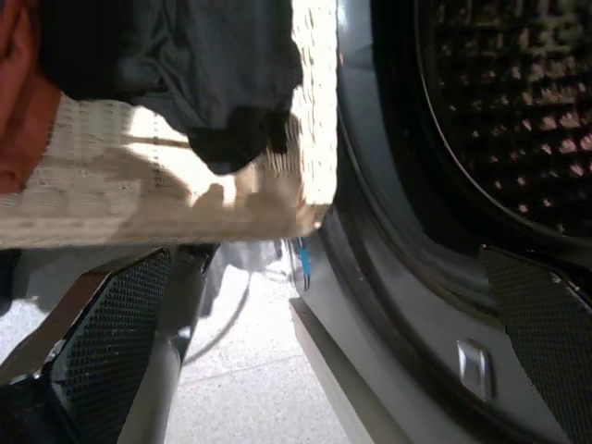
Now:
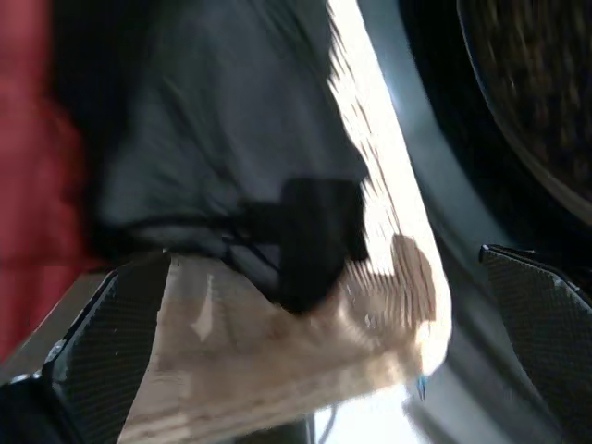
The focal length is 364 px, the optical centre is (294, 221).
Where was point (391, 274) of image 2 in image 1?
[299, 164]
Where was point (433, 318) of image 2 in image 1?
[318, 200]
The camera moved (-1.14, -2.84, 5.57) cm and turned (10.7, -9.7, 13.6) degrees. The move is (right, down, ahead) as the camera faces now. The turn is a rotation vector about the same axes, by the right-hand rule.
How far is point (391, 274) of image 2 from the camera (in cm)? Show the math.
Same point in image 1: (299, 164)
Lens distortion: small
Corrected for the turn = (299, 164) rotated by (-10.7, 9.7, -13.6) degrees = (355, 225)
Parallax in y = 225 - 274 = -49 px
Pixels from centre = 225 - 221 = 4 px
Depth = (focal length × move down - pixels from centre × move ahead) / parallax = (364 × (-2.84) - 4 × 5.57) / (-49) = (-1033.76 - 22.28) / (-49) = -1056.04 / (-49) = 21.6 cm
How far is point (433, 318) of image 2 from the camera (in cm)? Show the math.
Same point in image 1: (318, 200)
Lens distortion: small
Corrected for the turn = (318, 200) rotated by (-10.7, 9.7, -13.6) degrees = (383, 255)
Parallax in y = 255 - 318 = -63 px
Pixels from centre = 255 - 221 = 34 px
Depth = (focal length × move down - pixels from centre × move ahead) / parallax = (364 × (-2.84) - 34 × 5.57) / (-63) = (-1033.76 - 189.38) / (-63) = -1223.14 / (-63) = 19.4 cm
